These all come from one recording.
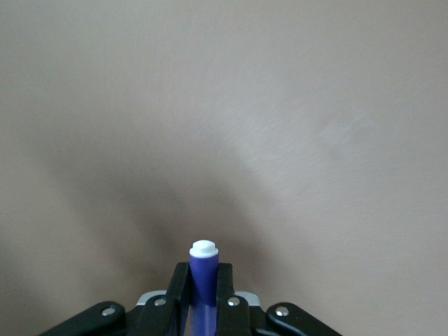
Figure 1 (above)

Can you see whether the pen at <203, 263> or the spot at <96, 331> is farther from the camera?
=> The pen at <203, 263> is further away.
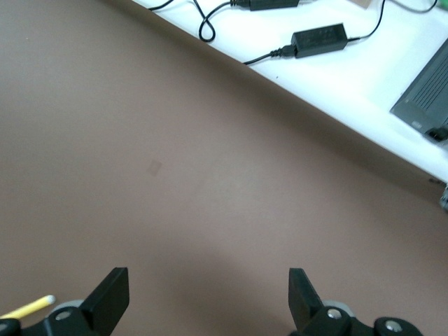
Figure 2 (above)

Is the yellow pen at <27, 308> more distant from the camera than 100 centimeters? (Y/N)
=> N.
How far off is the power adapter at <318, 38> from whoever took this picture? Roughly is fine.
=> Around 54 centimeters.
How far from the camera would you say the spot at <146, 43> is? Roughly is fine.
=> 58 centimeters.
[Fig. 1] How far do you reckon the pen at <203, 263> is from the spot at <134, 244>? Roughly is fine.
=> They're about 7 centimeters apart.
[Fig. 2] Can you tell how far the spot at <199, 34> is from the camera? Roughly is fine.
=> That's 58 centimeters.
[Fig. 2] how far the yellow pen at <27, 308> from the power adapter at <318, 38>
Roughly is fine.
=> ~75 centimeters
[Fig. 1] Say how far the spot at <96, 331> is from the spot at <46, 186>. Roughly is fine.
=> Estimated: 13 centimeters.
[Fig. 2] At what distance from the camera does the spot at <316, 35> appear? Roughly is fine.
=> Looks like 54 centimeters.
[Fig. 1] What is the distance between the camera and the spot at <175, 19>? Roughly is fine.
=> 19 centimeters, roughly.
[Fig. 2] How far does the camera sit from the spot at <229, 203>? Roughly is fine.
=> Depth: 51 centimeters.
